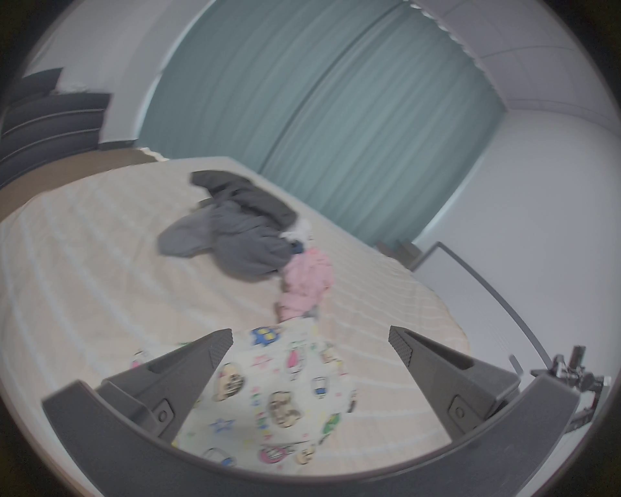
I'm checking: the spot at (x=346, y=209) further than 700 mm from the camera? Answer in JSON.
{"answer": true}
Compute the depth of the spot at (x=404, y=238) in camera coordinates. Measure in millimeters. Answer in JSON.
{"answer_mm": 1747}
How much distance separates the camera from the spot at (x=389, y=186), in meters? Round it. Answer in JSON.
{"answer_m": 1.45}
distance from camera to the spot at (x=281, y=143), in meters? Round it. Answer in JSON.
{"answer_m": 1.27}
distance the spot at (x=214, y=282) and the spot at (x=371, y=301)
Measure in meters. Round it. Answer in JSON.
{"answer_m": 0.58}
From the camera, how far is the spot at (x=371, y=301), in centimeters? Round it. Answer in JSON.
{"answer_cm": 65}
